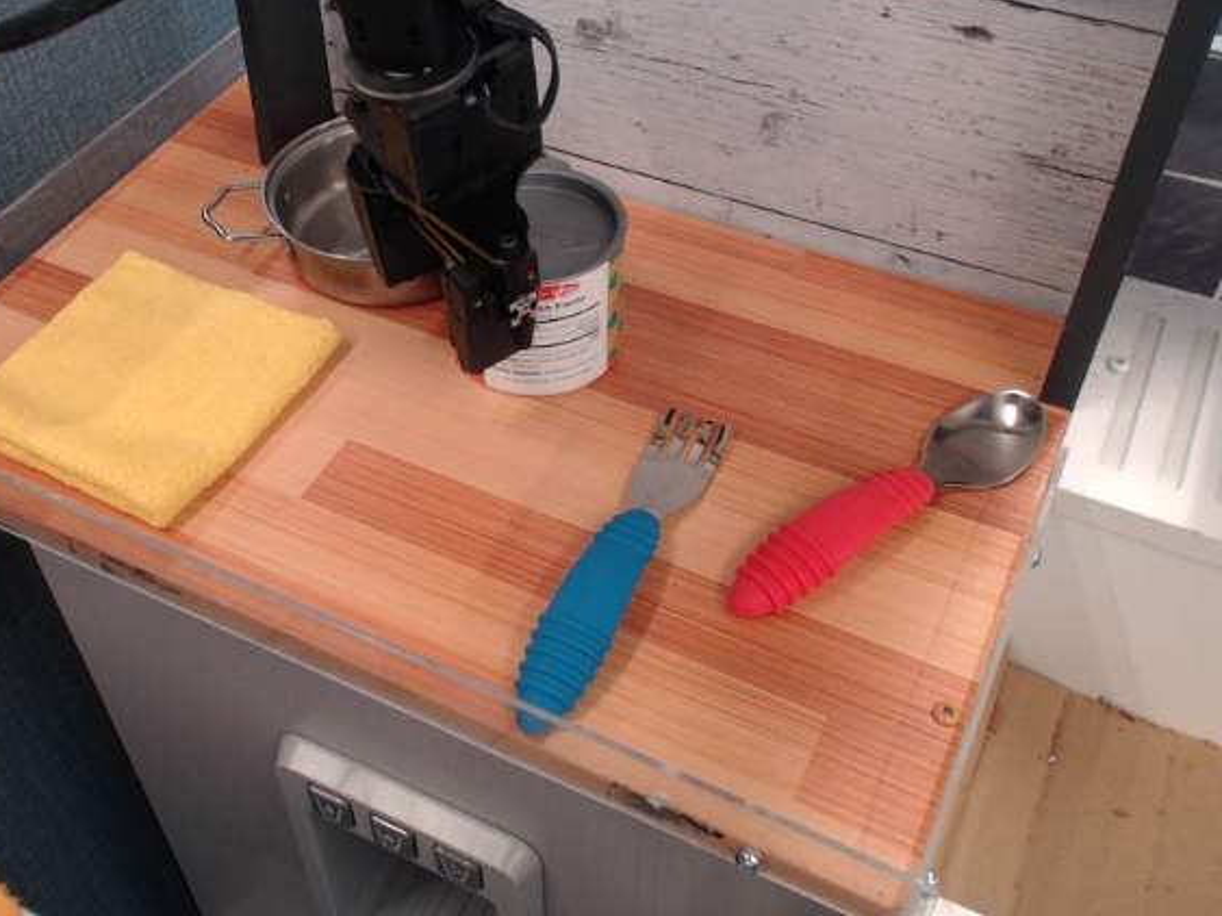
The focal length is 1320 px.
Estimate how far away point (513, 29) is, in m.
0.398
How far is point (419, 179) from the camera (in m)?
0.408
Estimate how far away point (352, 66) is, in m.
0.388
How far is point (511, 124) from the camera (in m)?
0.415
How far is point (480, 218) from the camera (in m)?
0.407
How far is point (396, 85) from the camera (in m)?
0.380
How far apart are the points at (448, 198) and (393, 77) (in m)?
0.046
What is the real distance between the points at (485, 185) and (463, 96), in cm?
3.2
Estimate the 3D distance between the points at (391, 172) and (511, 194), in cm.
4.2
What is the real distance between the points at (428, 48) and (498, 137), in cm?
4.7
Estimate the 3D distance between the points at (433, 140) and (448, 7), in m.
0.041
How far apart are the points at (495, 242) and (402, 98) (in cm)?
5.1
